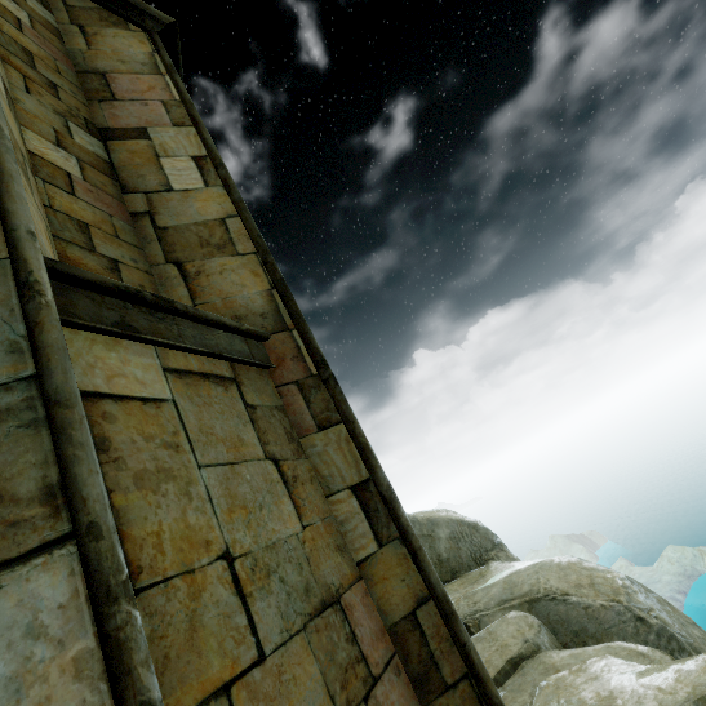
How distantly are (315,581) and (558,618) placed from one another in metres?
6.04

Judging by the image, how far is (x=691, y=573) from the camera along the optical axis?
175ft

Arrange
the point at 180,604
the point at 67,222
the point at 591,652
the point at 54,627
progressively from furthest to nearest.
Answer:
the point at 591,652, the point at 67,222, the point at 180,604, the point at 54,627

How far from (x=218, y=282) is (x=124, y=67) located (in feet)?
9.43

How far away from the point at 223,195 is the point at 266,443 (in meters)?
2.46

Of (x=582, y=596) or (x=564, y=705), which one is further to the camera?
(x=582, y=596)

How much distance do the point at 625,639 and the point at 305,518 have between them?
20.1ft

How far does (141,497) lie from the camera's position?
5.36ft

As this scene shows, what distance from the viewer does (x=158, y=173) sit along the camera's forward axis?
12.4 ft

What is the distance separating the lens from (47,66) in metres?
3.81

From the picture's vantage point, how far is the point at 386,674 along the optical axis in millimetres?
2121

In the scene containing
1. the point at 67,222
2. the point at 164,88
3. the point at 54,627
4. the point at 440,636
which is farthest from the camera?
the point at 164,88

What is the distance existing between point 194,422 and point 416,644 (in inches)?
70.6

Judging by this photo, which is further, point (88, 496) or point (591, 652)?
point (591, 652)

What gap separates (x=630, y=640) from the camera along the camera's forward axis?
552cm

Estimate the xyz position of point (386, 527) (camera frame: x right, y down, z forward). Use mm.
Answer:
(222, 1138, 2644)

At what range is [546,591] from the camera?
648 cm

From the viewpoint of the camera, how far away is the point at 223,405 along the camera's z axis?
7.81ft

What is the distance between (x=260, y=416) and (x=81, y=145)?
2751mm

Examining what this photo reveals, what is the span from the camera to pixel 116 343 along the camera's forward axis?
2017mm

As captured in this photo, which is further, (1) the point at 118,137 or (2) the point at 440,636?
(1) the point at 118,137

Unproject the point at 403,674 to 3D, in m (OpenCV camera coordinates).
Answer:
(0.28, 1.79, 2.23)

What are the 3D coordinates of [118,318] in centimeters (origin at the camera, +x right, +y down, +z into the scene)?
(-113, -16, 207)
